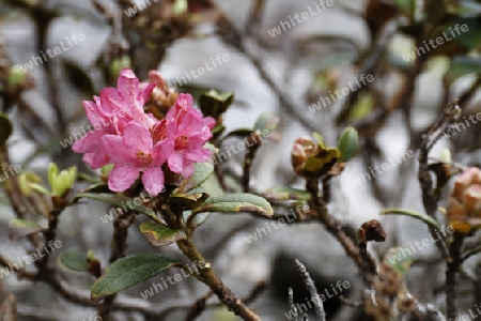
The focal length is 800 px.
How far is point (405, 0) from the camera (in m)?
0.38
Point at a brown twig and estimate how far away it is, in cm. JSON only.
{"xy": [332, 223], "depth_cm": 29.0}
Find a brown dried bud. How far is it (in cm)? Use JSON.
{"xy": [161, 92], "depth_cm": 27.3}
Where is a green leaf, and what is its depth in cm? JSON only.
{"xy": [129, 273], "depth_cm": 24.6}
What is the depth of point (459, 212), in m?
0.26
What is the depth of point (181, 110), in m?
0.24
